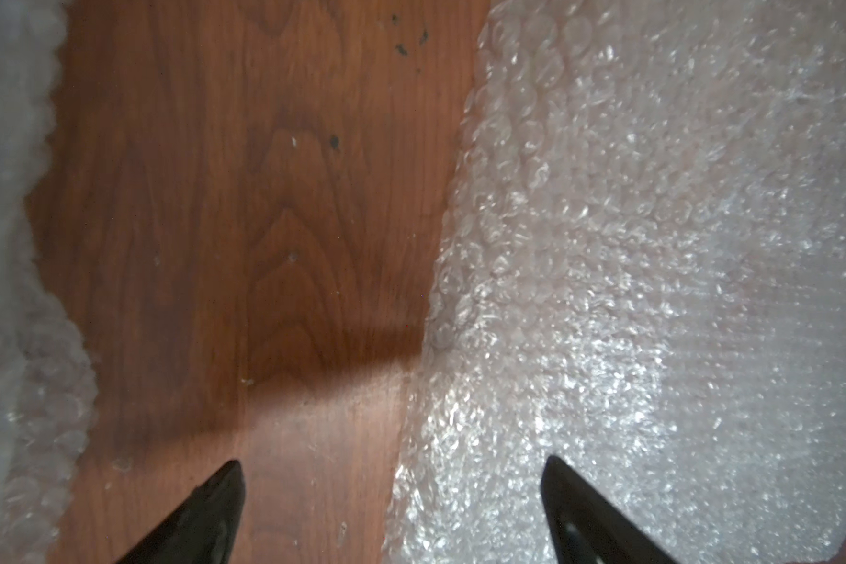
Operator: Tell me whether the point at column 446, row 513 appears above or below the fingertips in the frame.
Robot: The point at column 446, row 513 appears below the fingertips in the frame.
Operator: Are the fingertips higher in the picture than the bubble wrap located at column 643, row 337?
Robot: No.
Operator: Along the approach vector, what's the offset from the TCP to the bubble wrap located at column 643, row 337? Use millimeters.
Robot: Close to 54 mm.
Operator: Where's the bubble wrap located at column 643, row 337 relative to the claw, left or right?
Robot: right
